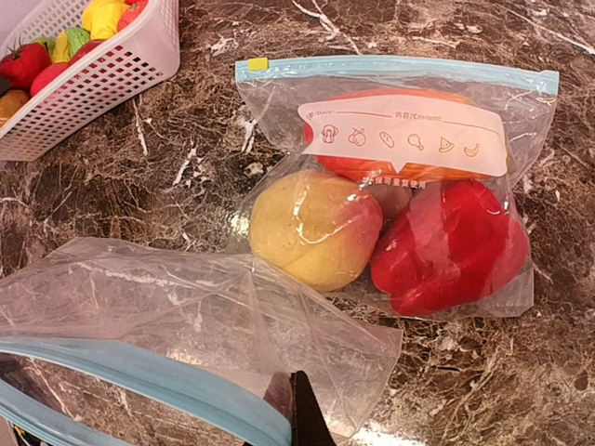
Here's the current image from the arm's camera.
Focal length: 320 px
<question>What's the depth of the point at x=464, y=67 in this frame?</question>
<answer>The point at x=464, y=67 is at a depth of 0.168 meters.</answer>
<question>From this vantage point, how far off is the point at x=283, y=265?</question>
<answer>The z-distance from the camera to the point at x=283, y=265 is 0.171 meters.</answer>
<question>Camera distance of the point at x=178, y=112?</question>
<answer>Looking through the camera, the point at x=178, y=112 is about 0.295 meters away.</answer>
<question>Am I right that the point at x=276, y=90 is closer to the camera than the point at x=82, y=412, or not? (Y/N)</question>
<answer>Y</answer>
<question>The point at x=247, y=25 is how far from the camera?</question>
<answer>The distance between the lens and the point at x=247, y=25 is 0.300 meters.</answer>
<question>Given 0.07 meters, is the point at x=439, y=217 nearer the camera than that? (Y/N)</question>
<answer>N</answer>
